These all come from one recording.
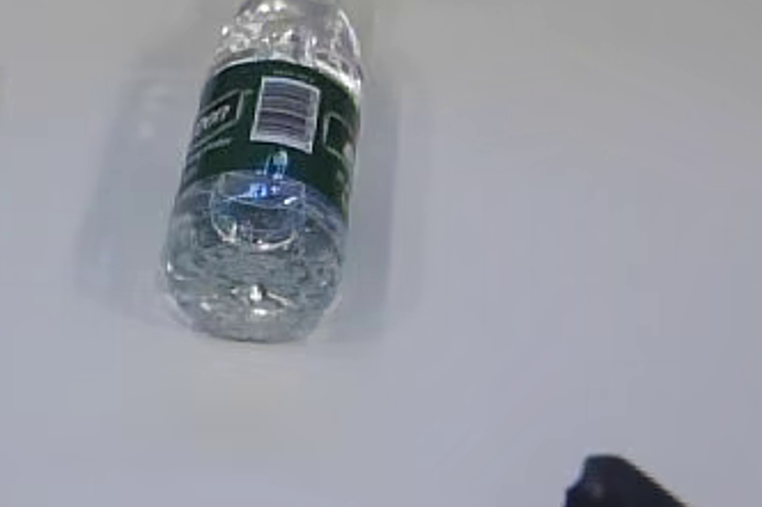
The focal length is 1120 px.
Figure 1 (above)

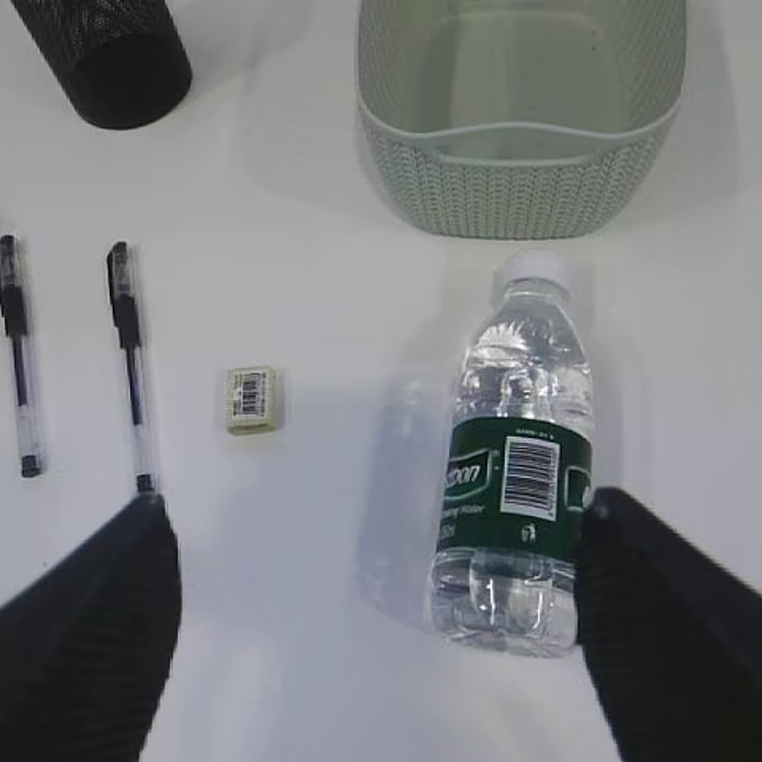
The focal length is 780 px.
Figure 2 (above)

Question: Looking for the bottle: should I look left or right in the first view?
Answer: Left.

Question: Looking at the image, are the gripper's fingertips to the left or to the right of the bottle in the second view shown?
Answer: Left.

